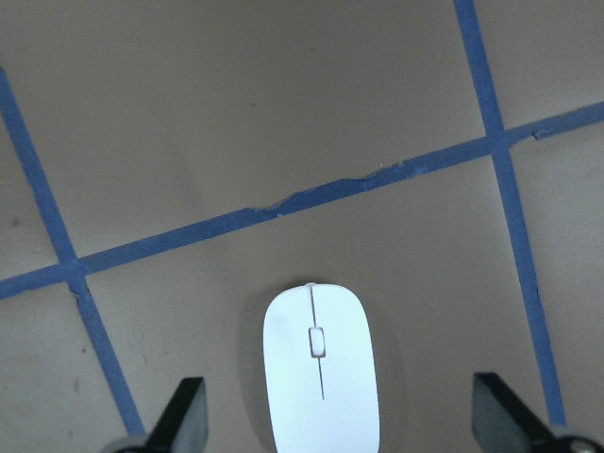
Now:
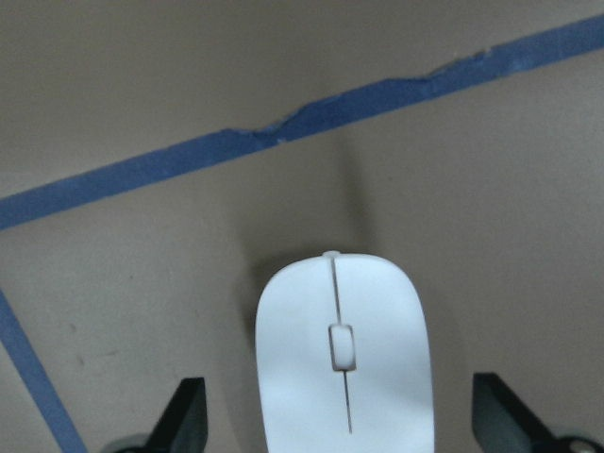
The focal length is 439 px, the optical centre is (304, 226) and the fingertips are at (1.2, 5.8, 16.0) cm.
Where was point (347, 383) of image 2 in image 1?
[320, 365]
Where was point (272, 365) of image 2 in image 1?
[273, 356]
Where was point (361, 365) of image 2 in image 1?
[329, 353]
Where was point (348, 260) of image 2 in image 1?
[321, 288]
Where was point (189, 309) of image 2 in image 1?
[218, 322]
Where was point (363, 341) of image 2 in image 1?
[330, 337]
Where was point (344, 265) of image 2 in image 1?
[318, 291]
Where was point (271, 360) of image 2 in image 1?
[272, 353]
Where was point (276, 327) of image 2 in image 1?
[275, 330]
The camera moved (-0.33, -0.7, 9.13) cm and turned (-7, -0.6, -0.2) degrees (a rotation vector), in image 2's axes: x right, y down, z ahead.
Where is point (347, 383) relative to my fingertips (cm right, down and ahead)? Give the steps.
Same point in image 1: (320, 365)
Lens distortion: small
Without the rotation = (320, 365) rotated by (7, 0.6, 0.2) degrees = (324, 308)
Parallax in y = 308 − 383 = -75 px
Pixels from centre = 308 − 226 = 82 px
Depth = (focal length × move down − pixels from centre × move ahead) / parallax = (439 × (-0.7) − 82 × 9.13) / (-75) = (-307.3 − 748.66) / (-75) = -1055.96 / (-75) = 14.1 cm
Right of the camera = (x − centre x) × depth / focal length = (347 − 304) × 14.1 / 439 = 1.4 cm
Down from the camera = (y − centre y) × depth / focal length = (383 − 226) × 14.1 / 439 = 5.0 cm
From the fingertips = (right, down, depth) − fingertips = (1.4, 5.0, 14.1) − (1.2, 5.8, 16.0) = (0.2, -0.8, -1.9) cm
Between the fingers? yes
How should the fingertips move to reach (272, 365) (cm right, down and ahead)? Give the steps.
Same point in image 1: (273, 356)
Lens distortion: small
Without the rotation = (273, 356) rotated by (7, 0.6, 0.2) degrees = (278, 299)
Parallax in y = 299 − 365 = -66 px
Pixels from centre = 299 − 226 = 73 px
Depth = (focal length × move down − pixels from centre × move ahead) / parallax = (439 × (-0.7) − 73 × 9.13) / (-66) = (-307.3 − 666.49) / (-66) = -973.79 / (-66) = 14.8 cm
Right of the camera = (x − centre x) × depth / focal length = (272 − 304) × 14.8 / 439 = -1.1 cm
Down from the camera = (y − centre y) × depth / focal length = (365 − 226) × 14.8 / 439 = 4.7 cm
From the fingertips = (right, down, depth) − fingertips = (-1.1, 4.7, 14.8) − (1.2, 5.8, 16.0) = (-2.3, -1.1, -1.2) cm
Between the fingers? maybe
